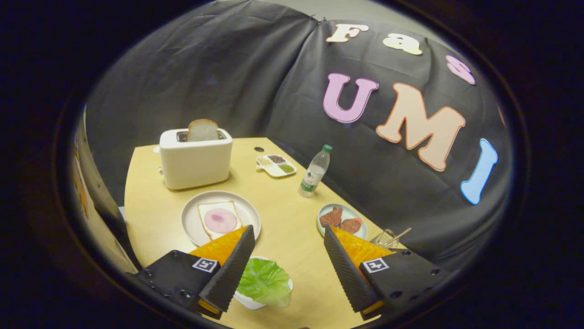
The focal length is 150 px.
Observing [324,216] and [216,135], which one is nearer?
[216,135]

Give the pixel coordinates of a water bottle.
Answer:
[314, 171]

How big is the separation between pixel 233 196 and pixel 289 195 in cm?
20.8

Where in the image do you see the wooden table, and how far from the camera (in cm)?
(283, 215), 44.9 cm

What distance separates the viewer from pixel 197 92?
0.60 m

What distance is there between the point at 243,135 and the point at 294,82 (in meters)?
0.52

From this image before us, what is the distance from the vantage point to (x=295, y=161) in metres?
0.80

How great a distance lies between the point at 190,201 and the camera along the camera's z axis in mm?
316

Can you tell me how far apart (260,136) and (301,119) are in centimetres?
35.0

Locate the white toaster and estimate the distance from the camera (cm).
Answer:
(194, 160), 33.9 cm

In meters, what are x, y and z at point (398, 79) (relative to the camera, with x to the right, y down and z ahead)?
(0.428, -0.432, 0.390)

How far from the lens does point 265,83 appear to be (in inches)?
30.70

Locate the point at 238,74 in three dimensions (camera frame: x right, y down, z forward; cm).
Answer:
(-34.4, -65.7, 66.4)

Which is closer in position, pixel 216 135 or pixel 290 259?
pixel 290 259

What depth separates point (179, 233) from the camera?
250 millimetres

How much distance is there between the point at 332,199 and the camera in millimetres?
584

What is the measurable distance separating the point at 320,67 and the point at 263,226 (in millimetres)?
916

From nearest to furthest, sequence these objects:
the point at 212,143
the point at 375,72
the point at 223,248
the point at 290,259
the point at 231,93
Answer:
1. the point at 223,248
2. the point at 290,259
3. the point at 212,143
4. the point at 375,72
5. the point at 231,93

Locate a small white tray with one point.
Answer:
(249, 300)

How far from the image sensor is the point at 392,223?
537 millimetres

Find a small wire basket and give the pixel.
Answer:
(386, 237)

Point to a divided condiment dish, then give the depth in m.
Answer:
(275,165), 0.663 m

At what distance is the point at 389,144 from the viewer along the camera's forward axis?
20.16 inches
